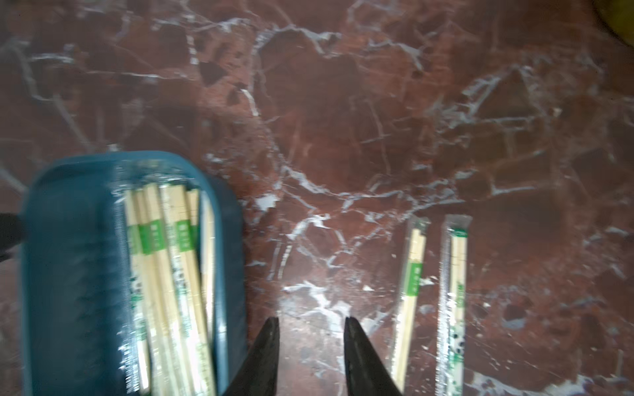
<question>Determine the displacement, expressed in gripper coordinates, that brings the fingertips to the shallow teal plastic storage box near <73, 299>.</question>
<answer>8.4in left / 3.0in down / 3.0in forward</answer>
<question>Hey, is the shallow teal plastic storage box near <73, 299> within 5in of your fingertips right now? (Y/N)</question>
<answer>N</answer>
